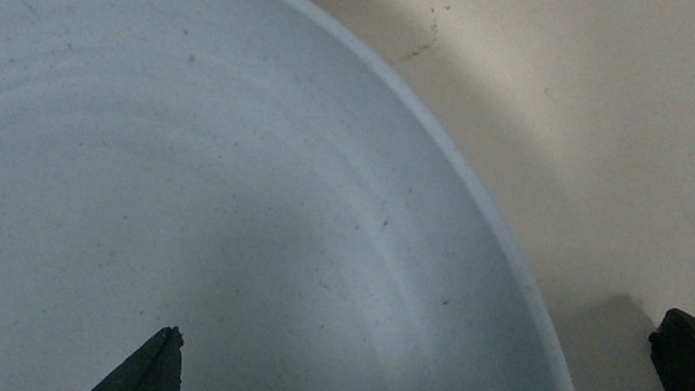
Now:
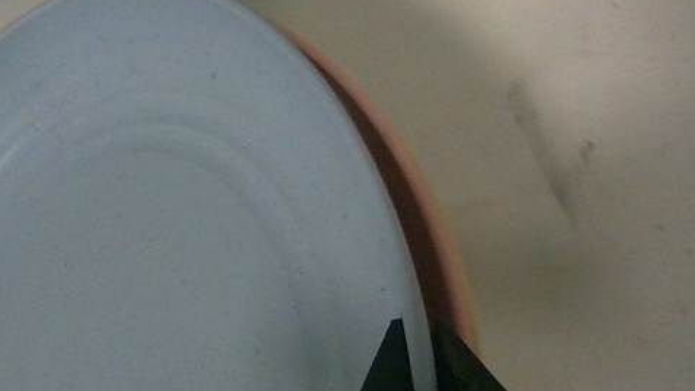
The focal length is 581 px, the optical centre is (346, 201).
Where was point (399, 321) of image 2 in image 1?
on the gripper
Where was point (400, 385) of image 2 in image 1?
on the gripper
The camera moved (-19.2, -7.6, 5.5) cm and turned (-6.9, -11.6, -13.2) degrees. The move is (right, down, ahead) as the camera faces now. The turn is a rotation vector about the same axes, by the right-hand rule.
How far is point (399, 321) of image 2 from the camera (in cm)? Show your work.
In image 1: it moves with the camera, so can't triangulate
Depth ≈ 9.4 cm
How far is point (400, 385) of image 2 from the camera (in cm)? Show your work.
In image 1: it moves with the camera, so can't triangulate
Depth ≈ 8.3 cm
